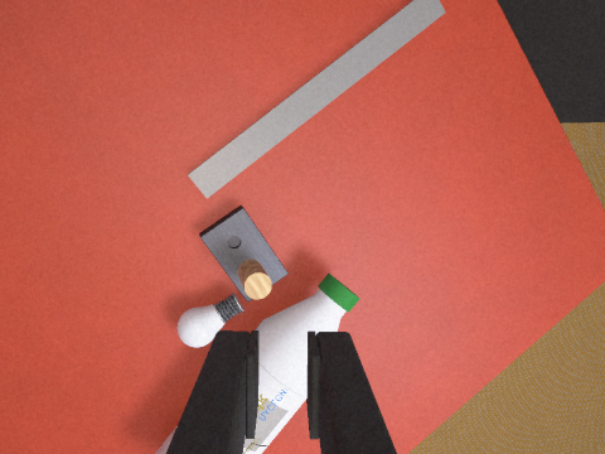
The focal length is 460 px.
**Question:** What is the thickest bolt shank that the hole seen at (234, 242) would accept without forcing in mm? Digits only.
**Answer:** 10

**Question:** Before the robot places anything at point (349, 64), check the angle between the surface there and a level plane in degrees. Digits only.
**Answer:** 0

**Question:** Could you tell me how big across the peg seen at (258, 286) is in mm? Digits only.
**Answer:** 19

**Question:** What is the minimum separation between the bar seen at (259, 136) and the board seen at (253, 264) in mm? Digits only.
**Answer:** 19

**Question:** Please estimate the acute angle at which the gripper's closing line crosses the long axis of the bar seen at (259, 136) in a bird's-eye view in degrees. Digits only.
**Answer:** 37

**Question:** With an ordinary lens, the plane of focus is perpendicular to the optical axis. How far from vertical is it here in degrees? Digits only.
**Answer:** 71

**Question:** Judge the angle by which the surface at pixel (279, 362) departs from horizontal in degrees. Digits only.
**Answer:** 30

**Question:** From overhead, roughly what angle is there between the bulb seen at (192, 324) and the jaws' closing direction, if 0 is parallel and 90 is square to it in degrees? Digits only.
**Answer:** 29

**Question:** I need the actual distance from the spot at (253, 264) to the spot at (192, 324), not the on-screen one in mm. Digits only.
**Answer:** 61

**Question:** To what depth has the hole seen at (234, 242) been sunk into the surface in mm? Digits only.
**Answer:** 5

